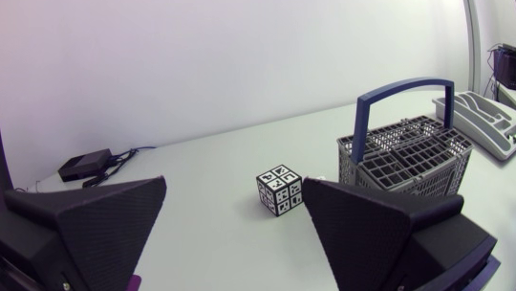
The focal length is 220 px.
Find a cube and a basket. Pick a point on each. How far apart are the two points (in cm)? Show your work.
Cube: pixel (279, 182), depth ~ 35.8 cm
Basket: pixel (413, 155), depth ~ 22.3 cm
Offset in the image plane ~ 18.0 cm
Depth offset = 35.8 - 22.3 = 13.5 cm
Straight-line distance = sqrt(offset in the image plane**2 + depth offset**2) = sqrt(18.0**2 + 13.5**2) = 22.5 cm
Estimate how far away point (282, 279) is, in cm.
24.1
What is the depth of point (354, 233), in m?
0.060
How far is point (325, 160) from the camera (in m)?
0.479
